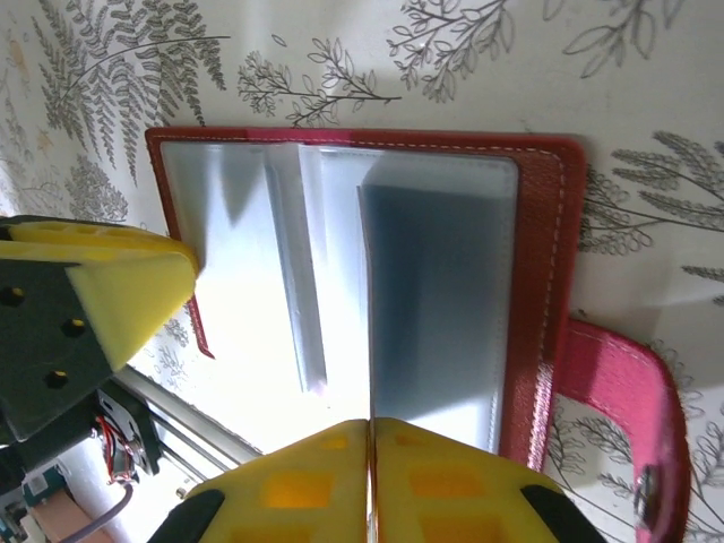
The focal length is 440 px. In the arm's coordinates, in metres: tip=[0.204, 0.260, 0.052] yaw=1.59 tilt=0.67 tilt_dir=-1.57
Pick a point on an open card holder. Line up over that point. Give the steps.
Open card holder: at (531, 283)
Spot straight below the gripper: (452, 358)
Error right in the image ≈ 0.018 m
Error up in the image ≈ 0.027 m
Image right, in the arm's axes = (cos(yaw), sin(yaw)) = (cos(1.59), sin(1.59)) = (-0.019, 1.000)
Image up, in the arm's axes = (-sin(yaw), cos(yaw)) = (-1.000, -0.019)
Move = error right · image right + error up · image up = 0.018 · (-0.019, 1.000) + 0.027 · (-1.000, -0.019) = (-0.027, 0.017) m
Goal = tip + move = (0.204, 0.260) + (-0.027, 0.017) = (0.177, 0.277) m
Distance to move = √((-0.027)² + 0.017²) = 0.032 m
Lined up already (within 0.02 m)? 0.032 ≥ 0.02, so no
